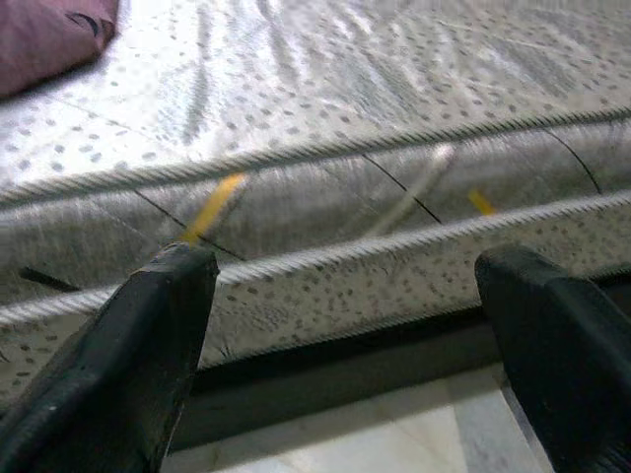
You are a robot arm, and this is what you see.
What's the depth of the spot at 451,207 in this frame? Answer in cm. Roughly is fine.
29
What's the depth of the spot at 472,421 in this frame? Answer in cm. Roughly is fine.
57
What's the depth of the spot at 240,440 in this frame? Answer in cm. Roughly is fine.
54
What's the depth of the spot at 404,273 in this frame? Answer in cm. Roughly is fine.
33
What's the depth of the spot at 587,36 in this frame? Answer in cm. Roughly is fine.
40
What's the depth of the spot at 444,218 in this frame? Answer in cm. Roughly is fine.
29
